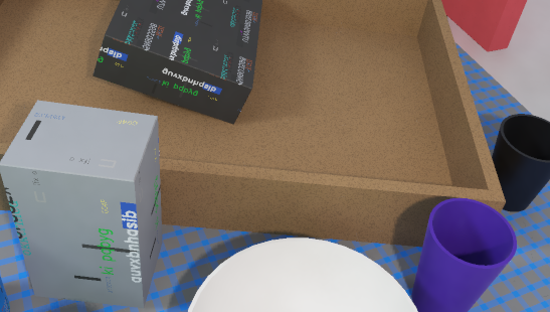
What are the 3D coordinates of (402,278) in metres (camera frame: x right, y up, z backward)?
(0.120, -0.115, -0.575)

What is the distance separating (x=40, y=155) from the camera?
430 millimetres

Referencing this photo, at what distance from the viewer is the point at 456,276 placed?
48.2 cm

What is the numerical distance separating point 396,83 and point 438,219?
312 mm

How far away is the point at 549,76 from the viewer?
2065 mm

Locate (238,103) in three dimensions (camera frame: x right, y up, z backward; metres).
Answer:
(-0.040, 0.059, -0.680)

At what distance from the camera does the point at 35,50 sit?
765 millimetres

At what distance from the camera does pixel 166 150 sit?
0.663 m

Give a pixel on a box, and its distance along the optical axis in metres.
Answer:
(184,36), 0.679 metres

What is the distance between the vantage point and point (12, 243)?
22.22 inches

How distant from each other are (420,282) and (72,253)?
0.287m

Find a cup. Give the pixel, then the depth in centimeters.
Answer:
[523, 168], 59.8 centimeters

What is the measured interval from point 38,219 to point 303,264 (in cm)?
21.3

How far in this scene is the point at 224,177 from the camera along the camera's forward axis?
1.795 feet

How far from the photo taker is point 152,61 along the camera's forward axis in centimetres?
64.7
